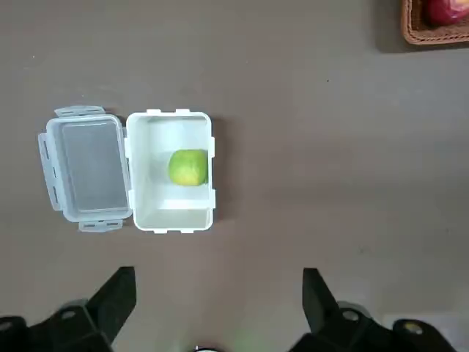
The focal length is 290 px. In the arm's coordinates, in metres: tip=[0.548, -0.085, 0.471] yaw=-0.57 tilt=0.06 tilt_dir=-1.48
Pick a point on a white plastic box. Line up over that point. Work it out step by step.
White plastic box: pixel (170, 219)
Spot straight below the gripper: (227, 165)
Error right in the picture: about -0.117 m
Error up in the picture: about -0.103 m
Picture right, in the arm's axes = (cos(yaw), sin(yaw)) = (cos(-0.57), sin(-0.57)) = (0.842, -0.540)
Picture up, in the arm's axes = (-sin(yaw), cos(yaw)) = (0.540, 0.842)
Move = error right * picture right + error up * picture up = -0.117 * (0.842, -0.540) + (-0.103) * (0.540, 0.842) = (-0.154, -0.024) m
New position = tip + move = (0.548, -0.085) + (-0.154, -0.024) = (0.394, -0.109) m
Length of the move = sqrt((-0.154)^2 + (-0.024)^2) = 0.156 m
Lined up before the move (within 0.02 m)? 0.156 >= 0.02, so no
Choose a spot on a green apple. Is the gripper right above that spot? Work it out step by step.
Green apple: pixel (188, 166)
Spot straight below the gripper: (227, 165)
Error right in the picture: about -0.071 m
Error up in the picture: about 0.009 m
Picture right, in the arm's axes = (cos(yaw), sin(yaw)) = (cos(-0.57), sin(-0.57)) = (0.842, -0.540)
Picture up, in the arm's axes = (-sin(yaw), cos(yaw)) = (0.540, 0.842)
Move = error right * picture right + error up * picture up = -0.071 * (0.842, -0.540) + 0.009 * (0.540, 0.842) = (-0.055, 0.046) m
New position = tip + move = (0.548, -0.085) + (-0.055, 0.046) = (0.493, -0.039) m
Length of the move = sqrt((-0.055)^2 + 0.046^2) = 0.072 m
Lined up (within 0.02 m)? 0.072 >= 0.02, so no
